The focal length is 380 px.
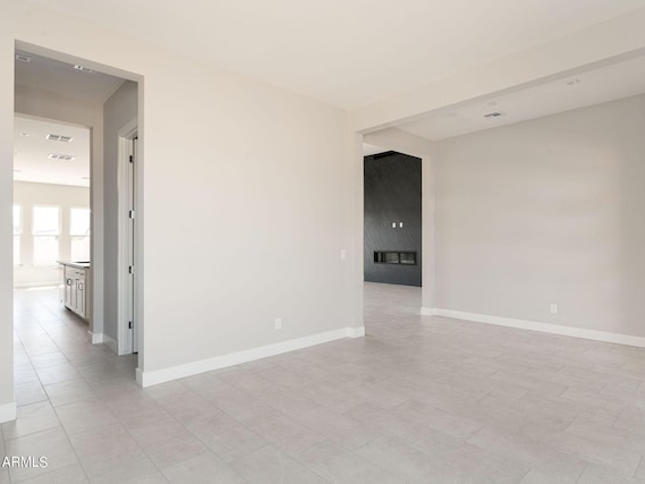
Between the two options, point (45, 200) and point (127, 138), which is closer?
point (127, 138)

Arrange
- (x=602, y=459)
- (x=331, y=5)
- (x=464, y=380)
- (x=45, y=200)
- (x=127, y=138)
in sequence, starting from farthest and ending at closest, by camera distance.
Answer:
(x=45, y=200) → (x=127, y=138) → (x=464, y=380) → (x=331, y=5) → (x=602, y=459)

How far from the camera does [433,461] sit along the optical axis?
84.3 inches

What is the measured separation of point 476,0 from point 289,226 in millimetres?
2732

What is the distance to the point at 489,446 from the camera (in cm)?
230

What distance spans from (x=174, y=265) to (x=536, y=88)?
14.0 ft

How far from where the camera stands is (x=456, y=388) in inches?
127

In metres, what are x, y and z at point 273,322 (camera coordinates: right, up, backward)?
(-0.54, -0.89, -4.25)

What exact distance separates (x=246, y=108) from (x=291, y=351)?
2685 mm

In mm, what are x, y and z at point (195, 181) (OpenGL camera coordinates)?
(-1191, 563, -3623)

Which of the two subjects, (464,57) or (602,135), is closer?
(464,57)

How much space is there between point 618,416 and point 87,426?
3652 millimetres

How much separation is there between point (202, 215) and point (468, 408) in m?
2.80

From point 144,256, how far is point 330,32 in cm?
244

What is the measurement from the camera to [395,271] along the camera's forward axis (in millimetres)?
10391

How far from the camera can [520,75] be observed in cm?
338

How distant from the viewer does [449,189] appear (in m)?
6.39

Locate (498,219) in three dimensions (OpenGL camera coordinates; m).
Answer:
(2.66, 0.34, -5.78)

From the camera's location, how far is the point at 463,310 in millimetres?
6190

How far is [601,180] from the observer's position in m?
4.78

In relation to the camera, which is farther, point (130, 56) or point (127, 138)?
point (127, 138)

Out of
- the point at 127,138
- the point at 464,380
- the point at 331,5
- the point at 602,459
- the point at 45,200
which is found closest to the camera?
the point at 602,459

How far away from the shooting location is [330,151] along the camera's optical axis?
15.9 feet
